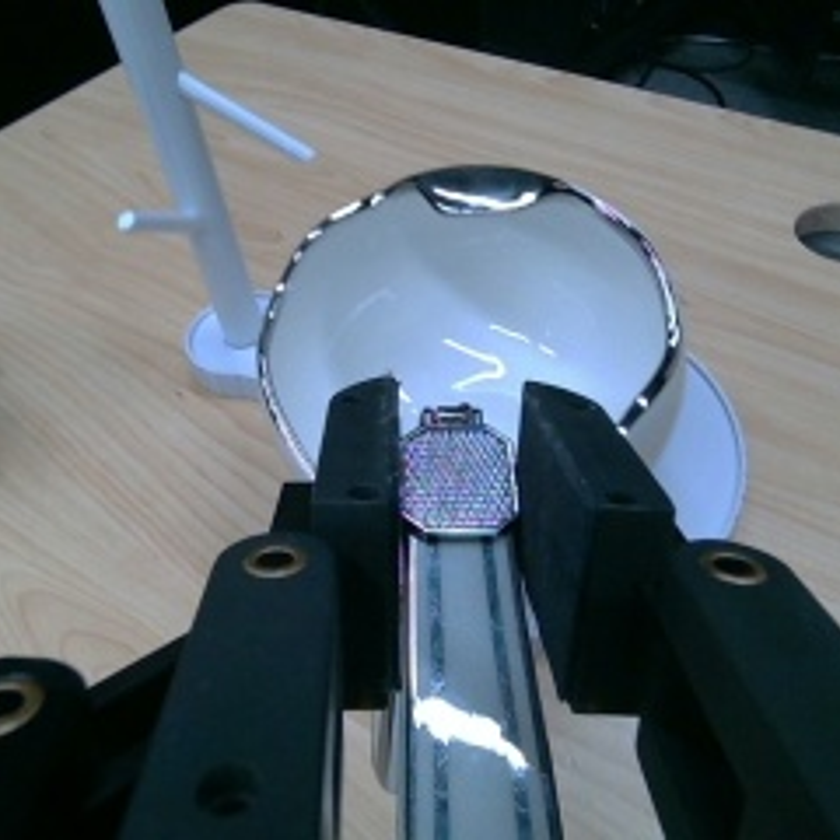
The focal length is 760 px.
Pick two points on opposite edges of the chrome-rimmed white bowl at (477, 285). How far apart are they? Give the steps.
Physical span ≈ 13.0 cm
Opposite edges: (265, 324), (678, 311)
Span in pixels = sqrt((678 - 265)^2 + (324 - 311)^2) = 413 px
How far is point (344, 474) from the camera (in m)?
0.083
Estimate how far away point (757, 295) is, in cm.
35.7
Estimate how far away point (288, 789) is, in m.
0.048
